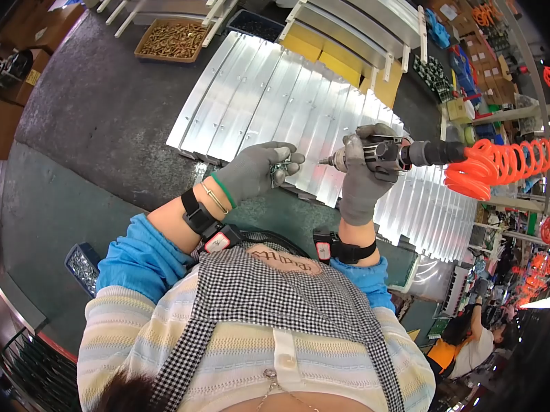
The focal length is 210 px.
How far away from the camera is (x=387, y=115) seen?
17.90 inches

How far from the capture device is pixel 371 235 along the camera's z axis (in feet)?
1.03

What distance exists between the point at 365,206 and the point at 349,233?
52 mm

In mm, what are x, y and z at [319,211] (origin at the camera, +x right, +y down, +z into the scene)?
(116, 16, 543)

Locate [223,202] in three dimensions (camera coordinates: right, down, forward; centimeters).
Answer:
(-7.5, -0.6, 30.3)

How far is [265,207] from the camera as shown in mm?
497

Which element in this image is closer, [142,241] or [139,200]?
[142,241]

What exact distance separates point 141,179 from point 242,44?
37.9cm

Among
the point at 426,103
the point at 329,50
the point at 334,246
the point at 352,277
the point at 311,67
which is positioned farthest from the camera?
the point at 426,103

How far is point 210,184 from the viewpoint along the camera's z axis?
0.960 feet

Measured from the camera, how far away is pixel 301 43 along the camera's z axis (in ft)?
1.52

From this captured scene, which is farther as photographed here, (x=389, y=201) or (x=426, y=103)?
(x=389, y=201)

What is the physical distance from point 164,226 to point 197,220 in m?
0.05

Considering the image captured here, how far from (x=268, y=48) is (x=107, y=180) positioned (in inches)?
18.99

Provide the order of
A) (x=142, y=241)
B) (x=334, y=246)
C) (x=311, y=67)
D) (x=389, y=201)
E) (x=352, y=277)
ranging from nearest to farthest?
(x=142, y=241), (x=352, y=277), (x=334, y=246), (x=311, y=67), (x=389, y=201)

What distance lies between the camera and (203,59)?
16.32 inches

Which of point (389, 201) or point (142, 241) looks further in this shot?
point (389, 201)

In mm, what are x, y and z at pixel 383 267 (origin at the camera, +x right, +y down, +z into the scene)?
(186, 104, 317)

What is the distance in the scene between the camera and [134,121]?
39.5cm

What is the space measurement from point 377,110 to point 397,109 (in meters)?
0.25

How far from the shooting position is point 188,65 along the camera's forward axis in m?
0.41

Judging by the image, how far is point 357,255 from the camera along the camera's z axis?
1.052 feet

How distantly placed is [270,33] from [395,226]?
1.80 meters
